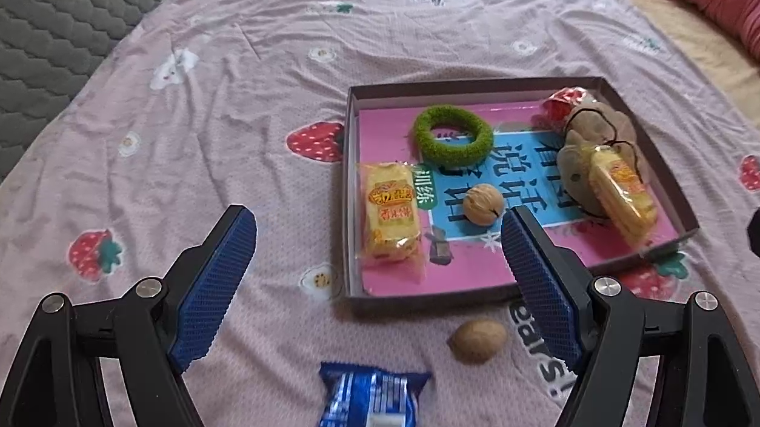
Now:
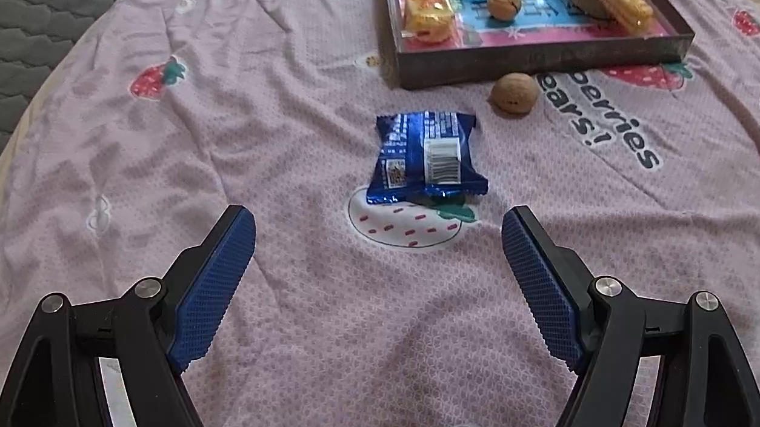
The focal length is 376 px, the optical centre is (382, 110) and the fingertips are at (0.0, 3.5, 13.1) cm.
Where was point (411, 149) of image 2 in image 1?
[352, 424]
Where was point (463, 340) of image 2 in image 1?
out of view
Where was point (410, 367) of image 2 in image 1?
out of view
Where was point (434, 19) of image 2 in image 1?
[396, 243]
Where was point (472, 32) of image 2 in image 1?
[441, 241]
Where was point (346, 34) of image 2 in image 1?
[295, 233]
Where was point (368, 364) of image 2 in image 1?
out of view
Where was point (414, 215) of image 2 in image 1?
out of view
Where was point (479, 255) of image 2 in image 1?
out of view
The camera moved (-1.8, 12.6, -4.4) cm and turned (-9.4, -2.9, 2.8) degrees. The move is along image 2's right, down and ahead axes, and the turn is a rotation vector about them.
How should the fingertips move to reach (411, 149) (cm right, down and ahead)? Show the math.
Same point in image 1: (352, 424)
Lens distortion: too large to triangulate
Estimated depth ≈ 22.6 cm
Right of the camera = (x − centre x) × depth ÷ focal length = (411 − 382) × 22.6 ÷ 376 = 1.7 cm
Down from the camera = (y − centre y) × depth ÷ focal length = (149 − 110) × 22.6 ÷ 376 = 2.3 cm
From the fingertips = (right, down, depth) − fingertips = (1.7, 2.3, 22.6) − (0.0, 3.5, 13.1) = (1.7, -1.2, 9.5) cm
Would the fingertips close on that exact spot? no
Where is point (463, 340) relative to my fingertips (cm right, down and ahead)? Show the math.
Same point in image 1: out of view, so can't triangulate
Estimated depth ≈ 15.9 cm
Right of the camera ≈ 4.1 cm
Down from the camera ≈ 11.5 cm
From the fingertips = (right, down, depth) − fingertips = (4.1, 11.5, 15.9) − (0.0, 3.5, 13.1) = (4.1, 8.0, 2.8) cm
Would the fingertips close on that exact spot? no
